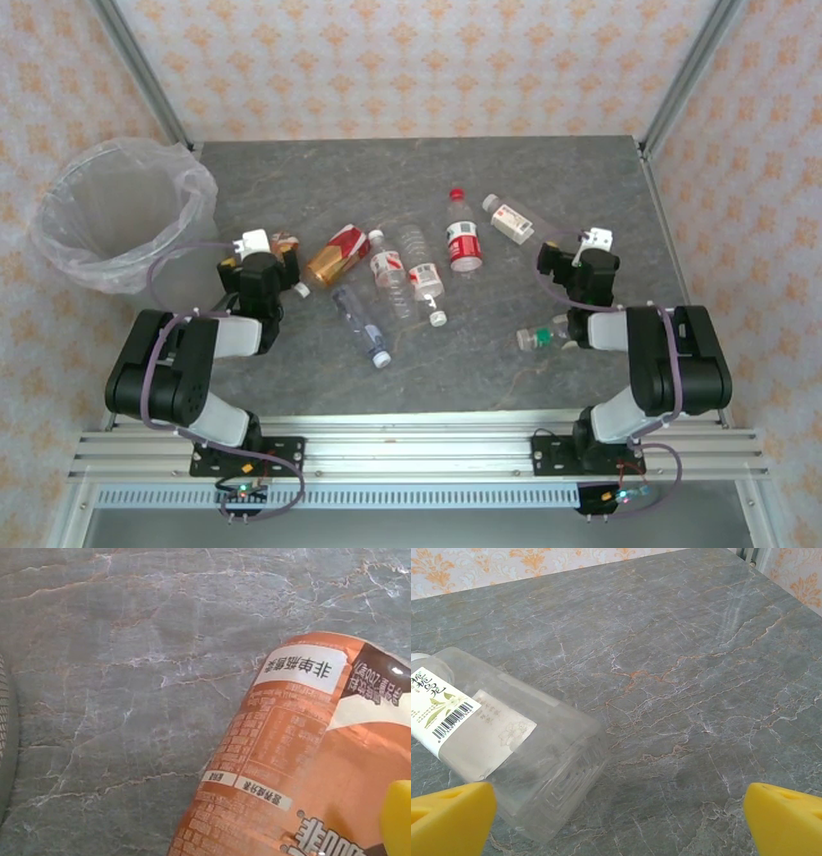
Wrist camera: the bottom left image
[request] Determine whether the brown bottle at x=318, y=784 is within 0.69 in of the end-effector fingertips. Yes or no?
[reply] no
